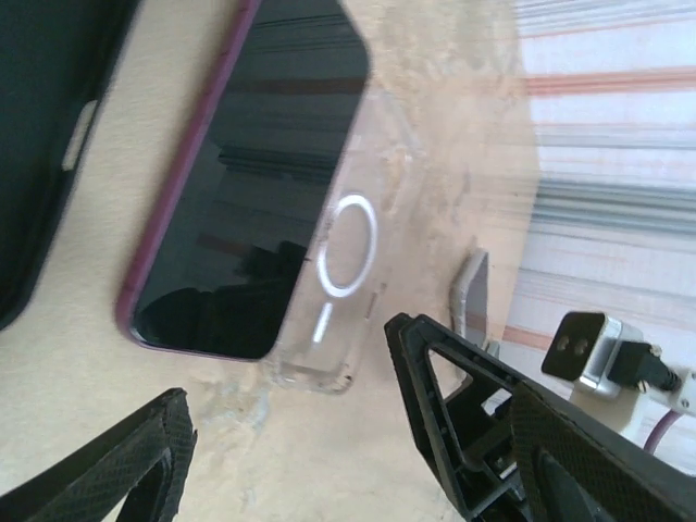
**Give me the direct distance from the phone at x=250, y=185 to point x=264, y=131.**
0.020 m

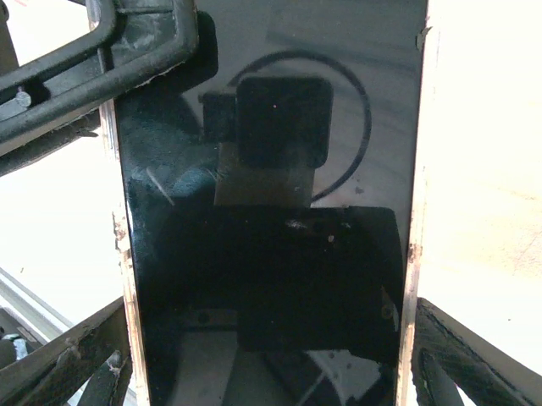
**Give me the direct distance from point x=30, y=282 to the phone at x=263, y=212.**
0.475 m

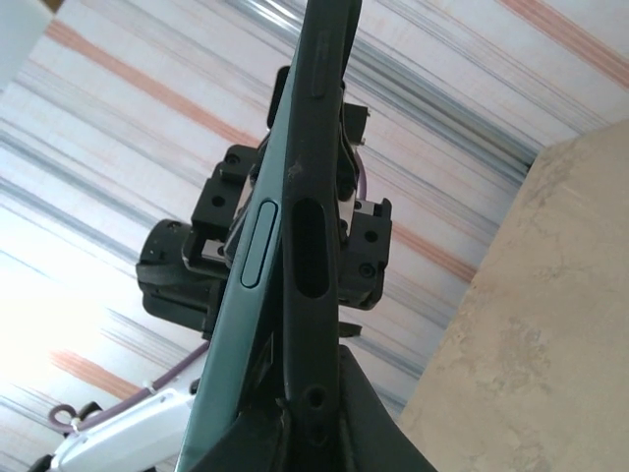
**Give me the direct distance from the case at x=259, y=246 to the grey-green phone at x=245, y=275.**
0.007 m

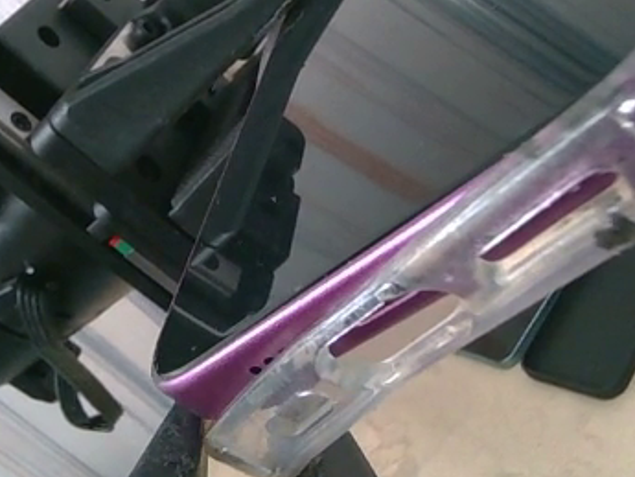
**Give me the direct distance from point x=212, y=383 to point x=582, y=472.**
0.393 m

